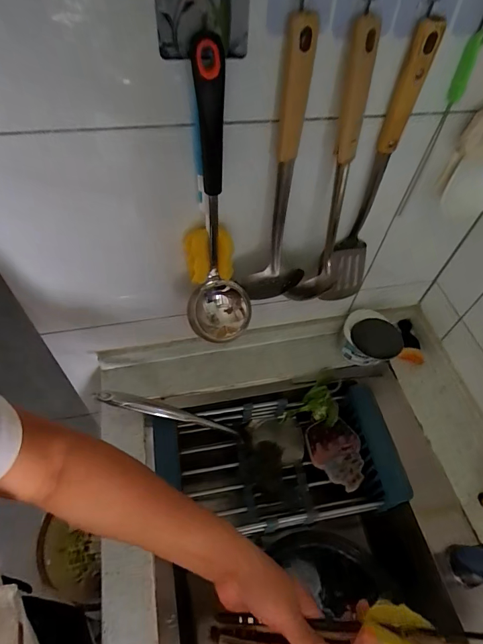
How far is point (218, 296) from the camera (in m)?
0.370
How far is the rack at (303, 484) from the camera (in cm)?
63.6
